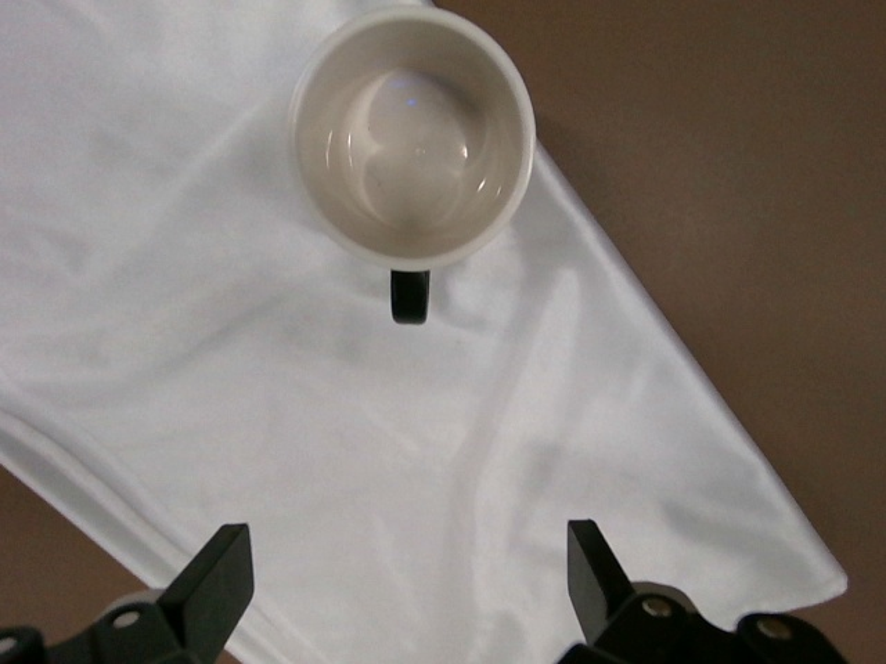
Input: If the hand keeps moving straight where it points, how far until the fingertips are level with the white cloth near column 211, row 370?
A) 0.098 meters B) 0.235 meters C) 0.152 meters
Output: C
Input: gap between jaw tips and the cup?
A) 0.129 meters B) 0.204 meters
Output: B
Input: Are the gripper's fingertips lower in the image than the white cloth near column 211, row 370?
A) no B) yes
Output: B
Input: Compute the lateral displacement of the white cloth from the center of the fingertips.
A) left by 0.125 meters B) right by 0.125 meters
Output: A
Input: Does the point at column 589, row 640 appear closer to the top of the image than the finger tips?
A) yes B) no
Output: B
